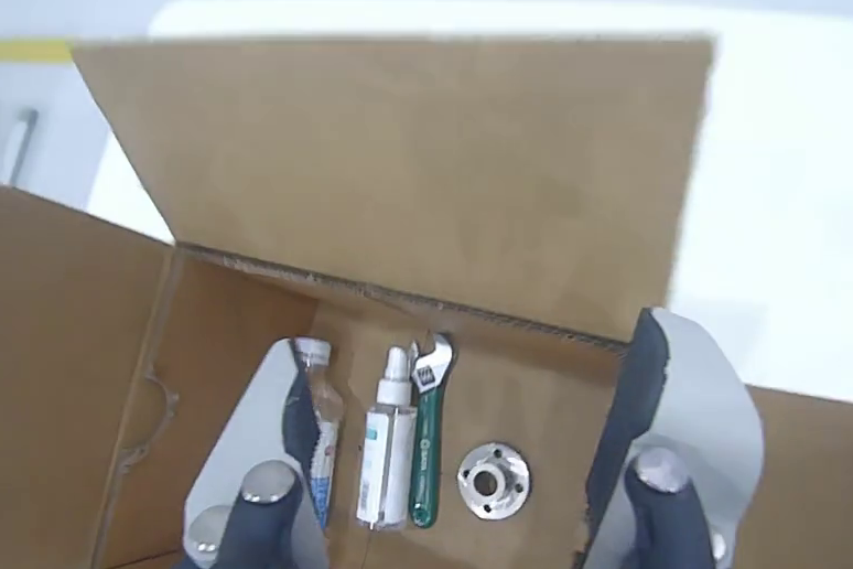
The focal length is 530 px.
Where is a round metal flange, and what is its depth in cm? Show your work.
Location: (494, 479)
Opposite edges: (493, 442), (493, 521)
Span in pixels = 521 - 442 = 79 px
Actual span: about 5.9 cm
Distance = focal length * actual span / span in pixels = 530 * 5.9 / 79 = 39.6 cm
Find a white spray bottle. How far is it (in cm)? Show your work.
Location: (385, 449)
Opposite edges: (380, 530), (399, 347)
Span in pixels = sqrt((399 - 380)^2 + (530 - 347)^2) = 184 px
Actual span: about 14.3 cm
Distance = focal length * actual span / span in pixels = 530 * 14.3 / 184 = 41.2 cm
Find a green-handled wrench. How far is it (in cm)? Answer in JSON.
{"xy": [427, 437], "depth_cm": 42.6}
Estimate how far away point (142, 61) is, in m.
0.243
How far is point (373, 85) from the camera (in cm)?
19.8
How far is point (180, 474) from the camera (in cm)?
38.5
